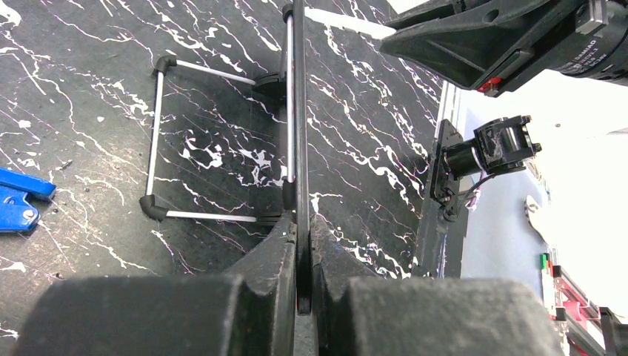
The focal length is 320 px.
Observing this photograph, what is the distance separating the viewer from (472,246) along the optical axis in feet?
1.923

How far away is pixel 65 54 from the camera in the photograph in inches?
10.28

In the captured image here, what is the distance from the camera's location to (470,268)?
1.845 feet

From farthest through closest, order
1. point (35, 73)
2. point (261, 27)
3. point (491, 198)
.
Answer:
1. point (491, 198)
2. point (261, 27)
3. point (35, 73)

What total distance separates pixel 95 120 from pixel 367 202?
12.76 inches

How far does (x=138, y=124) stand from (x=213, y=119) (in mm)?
72

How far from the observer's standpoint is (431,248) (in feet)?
1.656

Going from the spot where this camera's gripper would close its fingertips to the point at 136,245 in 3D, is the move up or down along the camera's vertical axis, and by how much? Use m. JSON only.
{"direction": "down", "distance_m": 0.034}

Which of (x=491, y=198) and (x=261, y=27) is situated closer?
(x=261, y=27)

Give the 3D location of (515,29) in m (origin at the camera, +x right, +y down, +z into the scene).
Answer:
(0.129, -0.095, 0.197)

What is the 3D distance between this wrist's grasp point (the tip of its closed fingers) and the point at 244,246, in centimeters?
18.0

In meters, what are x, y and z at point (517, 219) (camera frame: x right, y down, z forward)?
(0.500, 0.092, 0.757)

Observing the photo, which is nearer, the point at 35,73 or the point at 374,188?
the point at 35,73

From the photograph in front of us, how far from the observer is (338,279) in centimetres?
7.2

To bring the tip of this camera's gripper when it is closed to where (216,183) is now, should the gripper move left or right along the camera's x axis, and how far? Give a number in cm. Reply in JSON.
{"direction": "left", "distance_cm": 8.7}

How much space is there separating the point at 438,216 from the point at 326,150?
254mm

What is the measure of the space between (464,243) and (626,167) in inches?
25.46

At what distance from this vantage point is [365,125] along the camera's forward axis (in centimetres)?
48.5

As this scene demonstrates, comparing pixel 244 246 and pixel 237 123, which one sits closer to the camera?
pixel 244 246

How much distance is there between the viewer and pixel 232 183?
323mm

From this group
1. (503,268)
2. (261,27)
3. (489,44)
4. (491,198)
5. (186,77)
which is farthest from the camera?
(491,198)

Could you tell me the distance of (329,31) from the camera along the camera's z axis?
0.494 m

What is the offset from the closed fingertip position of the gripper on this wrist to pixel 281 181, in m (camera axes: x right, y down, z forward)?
(-0.028, -0.018, 0.211)

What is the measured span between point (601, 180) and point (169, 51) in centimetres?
112.0

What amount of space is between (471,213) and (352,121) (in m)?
0.332

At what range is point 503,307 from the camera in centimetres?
3.1

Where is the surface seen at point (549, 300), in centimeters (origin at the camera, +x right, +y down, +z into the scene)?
(54.8, 26.9, 71.5)
